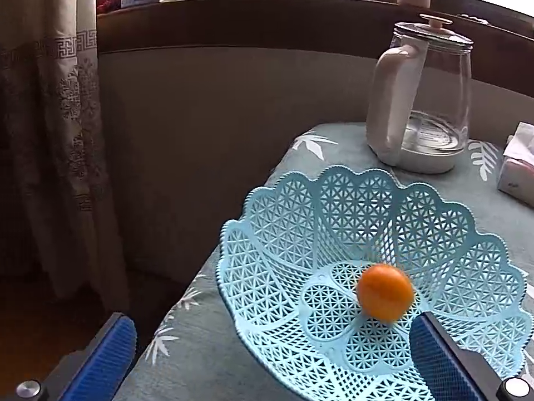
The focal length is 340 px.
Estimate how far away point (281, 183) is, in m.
0.255
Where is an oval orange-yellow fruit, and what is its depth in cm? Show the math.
Location: (385, 294)
Edge pixels: (369, 316), (398, 269)
Size in pixels = √((398 − 369)² + (316 − 269)²) = 55 px
Physical size ≈ 3.8 cm
Distance from the camera = focal length × physical size ÷ size in pixels = 340 × 3.8 ÷ 55 = 23.5 cm
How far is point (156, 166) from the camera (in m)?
0.878
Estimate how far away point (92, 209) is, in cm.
84.0
